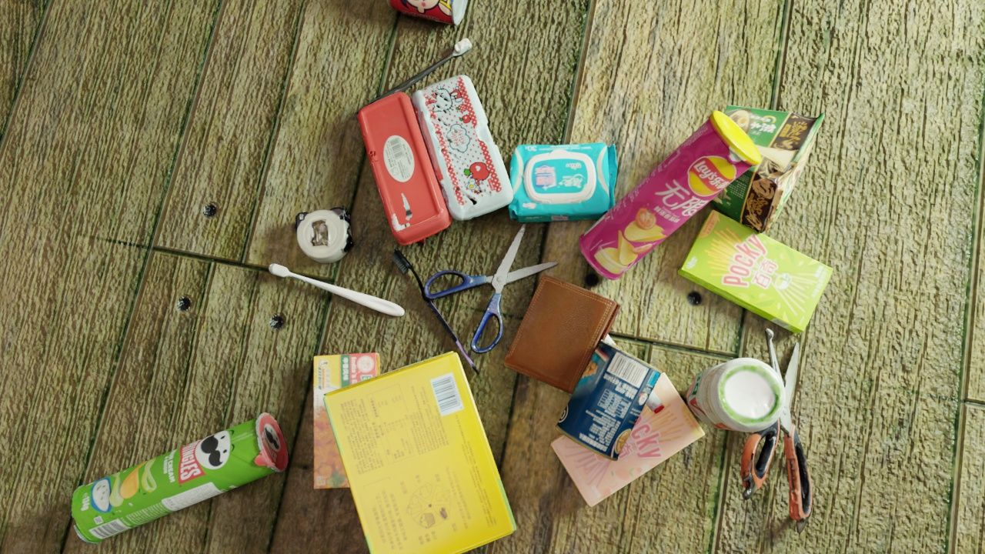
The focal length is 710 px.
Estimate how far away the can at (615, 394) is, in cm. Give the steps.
Edge pixels: (631, 355), (583, 447)
Physical size across the line of sight ≈ 11.2 cm
Size in pixels = √((631 − 583)² + (447 − 355)²) = 104 px
Depth = focal length × physical size ÷ size in pixels = 710 × 11.2 ÷ 104 = 76.5 cm
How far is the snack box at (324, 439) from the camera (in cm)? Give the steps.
Edge pixels: (346, 354), (346, 488)
Physical size across the line of sight ≈ 15.9 cm
Size in pixels = 488 − 354 = 134 px
Depth = focal length × physical size ÷ size in pixels = 710 × 15.9 ÷ 134 = 84.2 cm
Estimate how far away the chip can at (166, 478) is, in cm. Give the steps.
Edge pixels: (73, 522), (284, 437)
Physical size across the line of sight ≈ 26.5 cm
Size in pixels = √((284 − 73)² + (522 − 437)²) = 227 px
Depth = focal length × physical size ÷ size in pixels = 710 × 26.5 ÷ 227 = 82.9 cm
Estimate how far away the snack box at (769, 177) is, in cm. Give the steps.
Edge pixels: (774, 110), (759, 232)
Physical size across the line of sight ≈ 14.3 cm
Size in pixels = √((774 − 759)² + (232 − 110)²) = 123 px
Depth = focal length × physical size ÷ size in pixels = 710 × 14.3 ÷ 123 = 82.5 cm
